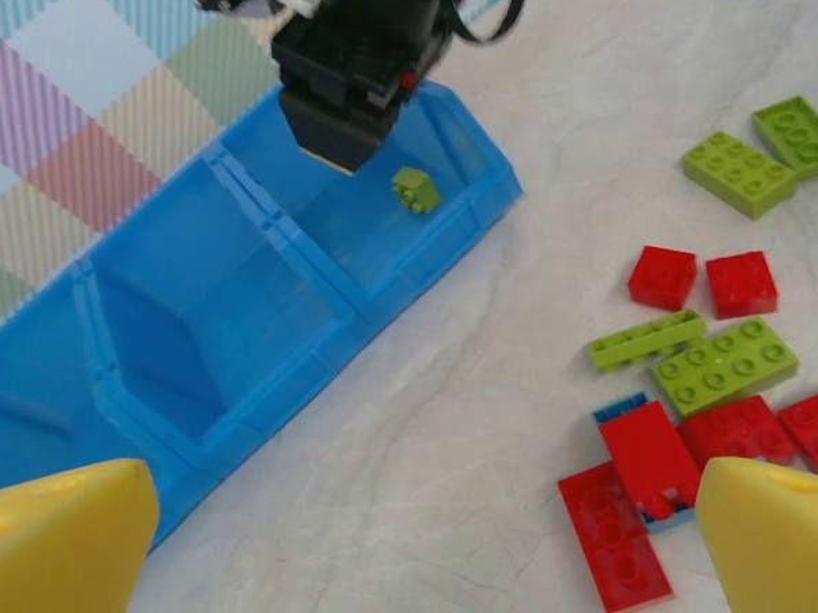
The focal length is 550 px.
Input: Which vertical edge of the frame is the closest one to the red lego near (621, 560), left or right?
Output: right
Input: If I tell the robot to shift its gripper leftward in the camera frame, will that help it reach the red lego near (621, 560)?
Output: no
